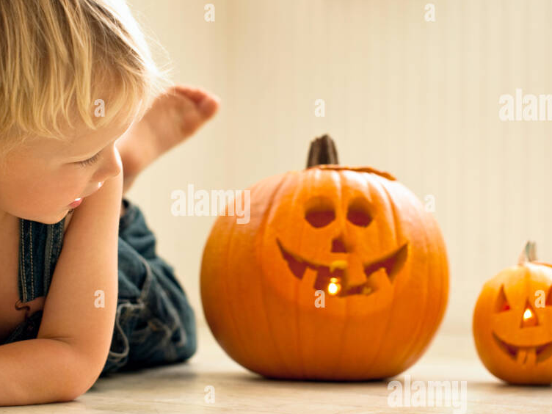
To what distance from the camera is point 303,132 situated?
2.58 metres

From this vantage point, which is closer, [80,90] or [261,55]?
[80,90]

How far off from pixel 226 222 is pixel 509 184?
3.95ft

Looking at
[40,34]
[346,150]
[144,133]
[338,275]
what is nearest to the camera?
[40,34]

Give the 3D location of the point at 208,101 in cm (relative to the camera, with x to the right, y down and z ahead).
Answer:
(-11, -17, 148)

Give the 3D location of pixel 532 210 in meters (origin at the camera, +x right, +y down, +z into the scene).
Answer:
(0.62, 0.01, 2.28)

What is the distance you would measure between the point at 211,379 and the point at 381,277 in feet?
0.88

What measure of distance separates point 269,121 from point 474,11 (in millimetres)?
631

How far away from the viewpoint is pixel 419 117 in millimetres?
2414

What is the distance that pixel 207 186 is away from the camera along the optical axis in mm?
2682

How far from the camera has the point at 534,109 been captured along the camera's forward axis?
7.55ft

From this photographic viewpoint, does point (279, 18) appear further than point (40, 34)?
Yes

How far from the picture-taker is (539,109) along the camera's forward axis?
2.29m

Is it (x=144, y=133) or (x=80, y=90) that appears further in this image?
(x=144, y=133)

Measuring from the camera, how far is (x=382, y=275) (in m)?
1.19

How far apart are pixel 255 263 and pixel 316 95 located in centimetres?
140

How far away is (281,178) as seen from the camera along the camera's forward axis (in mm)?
1285

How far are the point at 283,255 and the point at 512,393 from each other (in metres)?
0.33

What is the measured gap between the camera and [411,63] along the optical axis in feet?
7.98

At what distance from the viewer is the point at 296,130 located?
260 cm

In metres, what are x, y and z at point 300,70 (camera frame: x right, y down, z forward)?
(0.07, -0.38, 2.59)

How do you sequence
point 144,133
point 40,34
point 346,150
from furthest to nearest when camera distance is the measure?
1. point 346,150
2. point 144,133
3. point 40,34

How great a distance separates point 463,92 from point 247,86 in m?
0.64
